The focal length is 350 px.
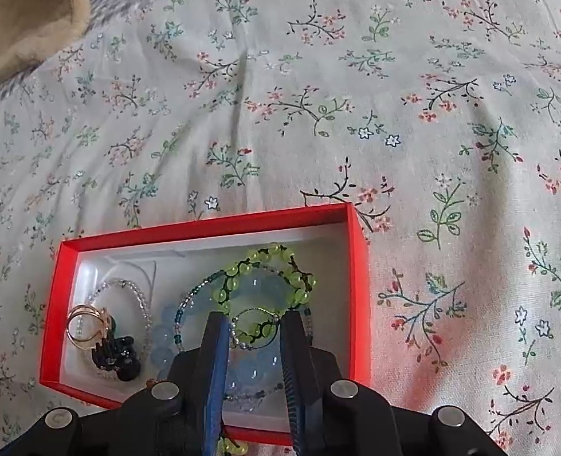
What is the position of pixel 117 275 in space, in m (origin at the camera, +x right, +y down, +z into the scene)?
(-0.099, 0.029, 0.198)

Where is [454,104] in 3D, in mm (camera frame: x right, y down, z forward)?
(118, -83, 207)

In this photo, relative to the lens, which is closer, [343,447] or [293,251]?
[343,447]

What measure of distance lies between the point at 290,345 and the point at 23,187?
0.401 m

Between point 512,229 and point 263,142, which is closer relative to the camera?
point 512,229

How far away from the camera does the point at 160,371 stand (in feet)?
0.519

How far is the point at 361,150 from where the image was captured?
21.4cm

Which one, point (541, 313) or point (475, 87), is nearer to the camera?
point (541, 313)

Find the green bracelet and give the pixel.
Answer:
[266, 261]

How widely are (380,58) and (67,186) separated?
0.313 metres

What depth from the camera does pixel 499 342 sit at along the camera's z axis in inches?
5.67

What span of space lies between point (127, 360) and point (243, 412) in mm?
72

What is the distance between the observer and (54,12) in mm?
415

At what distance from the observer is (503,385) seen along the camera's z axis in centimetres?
13.6

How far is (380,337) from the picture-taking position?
0.169 metres

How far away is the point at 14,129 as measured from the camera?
423mm

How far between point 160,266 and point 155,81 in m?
0.250

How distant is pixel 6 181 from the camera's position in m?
0.376
